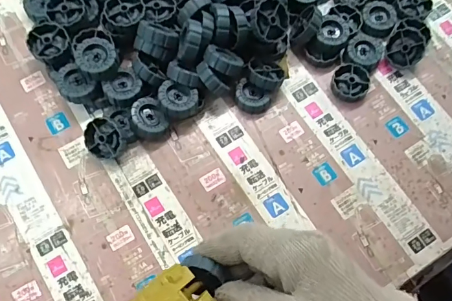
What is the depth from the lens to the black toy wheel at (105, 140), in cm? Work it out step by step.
Edges: (84, 141), (126, 141)
True size across the view ≈ 4.0 cm
Apparent size = 126 − 84 = 42 px
Focal length ≈ 390 px
Distance from the camera = focal length × true size / apparent size = 390 × 4.0 / 42 = 37.1 cm
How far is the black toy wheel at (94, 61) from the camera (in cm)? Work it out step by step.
Edges: (74, 58), (119, 58)
True size across the view ≈ 4.3 cm
Apparent size = 119 − 74 = 45 px
Distance from the camera = focal length × true size / apparent size = 390 × 4.3 / 45 = 37.3 cm
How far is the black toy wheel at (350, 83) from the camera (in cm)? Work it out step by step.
Edges: (330, 82), (370, 82)
True size across the view ≈ 4.2 cm
Apparent size = 370 − 330 = 40 px
Distance from the camera = focal length × true size / apparent size = 390 × 4.2 / 40 = 41.0 cm
